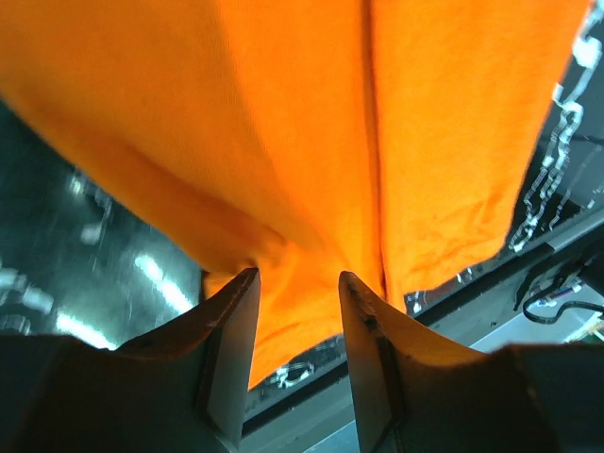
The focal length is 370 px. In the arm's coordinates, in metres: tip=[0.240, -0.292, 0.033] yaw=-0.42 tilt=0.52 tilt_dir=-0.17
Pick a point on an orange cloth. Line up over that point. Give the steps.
Orange cloth: pixel (305, 141)
Spot straight below the gripper: (284, 257)
Gap right in the image ≈ 0.012 m
Gap up in the image ≈ 0.050 m
Image right, in the arm's axes = (cos(yaw), sin(yaw)) = (cos(-0.42), sin(-0.42)) = (0.913, -0.408)
Image up, in the arm's axes = (-sin(yaw), cos(yaw)) = (0.408, 0.913)
Move = gap right × image right + gap up × image up = 0.012 × (0.913, -0.408) + 0.050 × (0.408, 0.913) = (0.031, 0.041) m
New position = tip + move = (0.240, -0.292) + (0.031, 0.041) = (0.271, -0.251) m
Length of the move = √(0.031² + 0.041²) = 0.051 m
Lined up already (within 0.02 m)? 0.051 ≥ 0.02, so no
